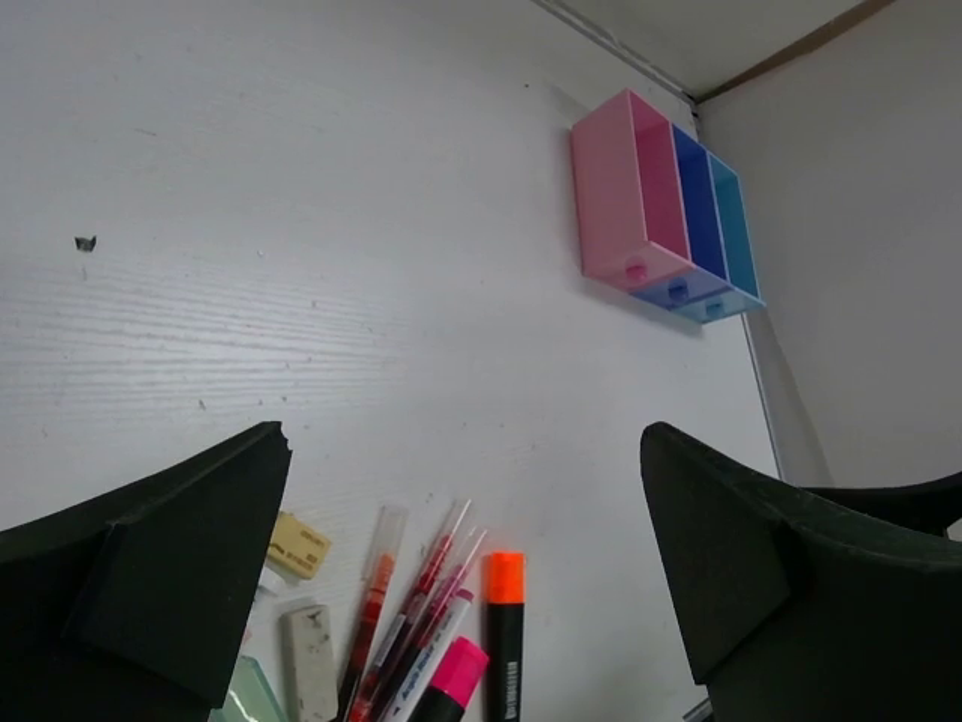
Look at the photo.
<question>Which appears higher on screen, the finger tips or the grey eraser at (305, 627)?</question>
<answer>the finger tips</answer>
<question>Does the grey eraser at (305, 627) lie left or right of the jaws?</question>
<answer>left</answer>
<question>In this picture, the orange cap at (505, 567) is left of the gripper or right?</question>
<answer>right</answer>
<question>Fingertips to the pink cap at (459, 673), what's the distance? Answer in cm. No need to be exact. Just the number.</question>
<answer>25</answer>
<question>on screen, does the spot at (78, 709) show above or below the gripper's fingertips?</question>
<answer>below</answer>
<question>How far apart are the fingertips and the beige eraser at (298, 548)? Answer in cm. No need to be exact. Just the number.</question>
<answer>19</answer>
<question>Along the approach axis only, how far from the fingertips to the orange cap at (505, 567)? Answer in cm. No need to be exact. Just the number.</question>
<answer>6</answer>
